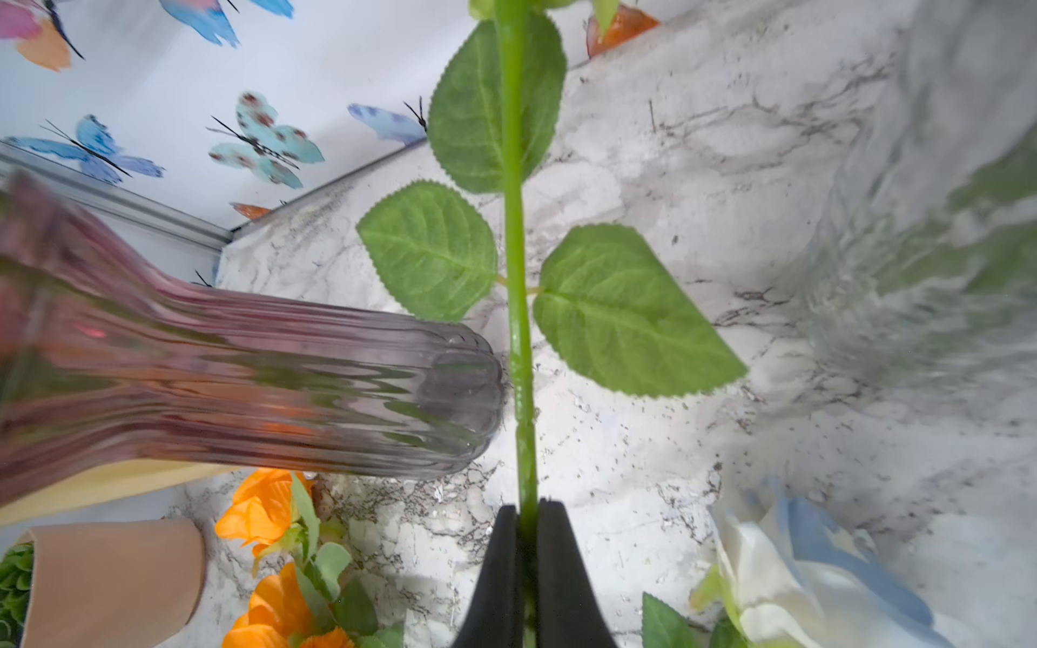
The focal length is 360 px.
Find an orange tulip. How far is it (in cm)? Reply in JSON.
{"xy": [257, 520], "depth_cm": 28.6}
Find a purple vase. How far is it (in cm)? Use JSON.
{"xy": [149, 365], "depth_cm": 10.6}
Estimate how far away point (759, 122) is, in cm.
21.6
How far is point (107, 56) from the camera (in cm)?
31.1
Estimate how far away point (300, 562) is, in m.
0.272
